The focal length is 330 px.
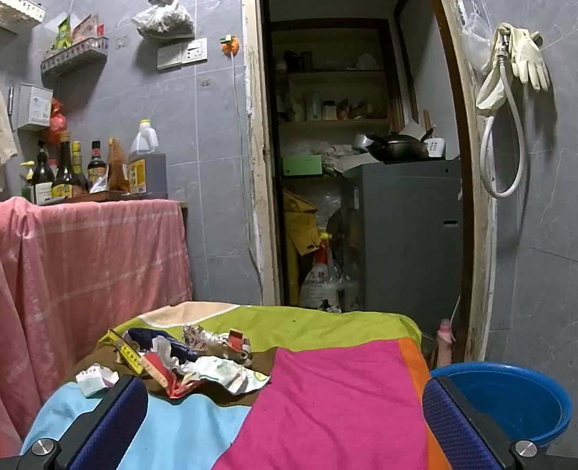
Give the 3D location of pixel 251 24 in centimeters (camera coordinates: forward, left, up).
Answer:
(91.8, 11.5, 69.6)

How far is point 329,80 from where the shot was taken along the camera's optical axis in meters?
2.15

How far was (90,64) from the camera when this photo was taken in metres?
0.93

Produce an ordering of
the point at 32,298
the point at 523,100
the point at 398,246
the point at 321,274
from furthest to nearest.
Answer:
the point at 321,274 → the point at 398,246 → the point at 523,100 → the point at 32,298

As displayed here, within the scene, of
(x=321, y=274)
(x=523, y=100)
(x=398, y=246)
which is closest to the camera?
(x=523, y=100)

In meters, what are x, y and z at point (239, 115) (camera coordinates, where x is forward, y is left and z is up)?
(0.946, 0.147, 0.365)

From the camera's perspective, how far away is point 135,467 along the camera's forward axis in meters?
0.20

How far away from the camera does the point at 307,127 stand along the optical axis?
2178mm

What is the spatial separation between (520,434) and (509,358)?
2.027 feet

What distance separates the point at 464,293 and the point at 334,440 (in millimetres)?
1001

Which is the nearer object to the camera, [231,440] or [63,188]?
[231,440]

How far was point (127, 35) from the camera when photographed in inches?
36.51

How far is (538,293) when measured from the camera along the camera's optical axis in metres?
0.78

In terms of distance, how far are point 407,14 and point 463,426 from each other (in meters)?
2.31

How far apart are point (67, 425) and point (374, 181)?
4.138ft

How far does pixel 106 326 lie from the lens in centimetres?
51.2

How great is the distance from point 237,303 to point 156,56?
0.88m

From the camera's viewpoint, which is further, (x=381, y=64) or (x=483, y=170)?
(x=381, y=64)

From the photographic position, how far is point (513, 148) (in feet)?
2.80

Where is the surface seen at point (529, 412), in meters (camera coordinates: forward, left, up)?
(0.401, -0.432, -0.291)

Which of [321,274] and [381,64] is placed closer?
[321,274]

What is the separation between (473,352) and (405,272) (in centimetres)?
45.3

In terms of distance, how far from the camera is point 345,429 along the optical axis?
0.26 meters
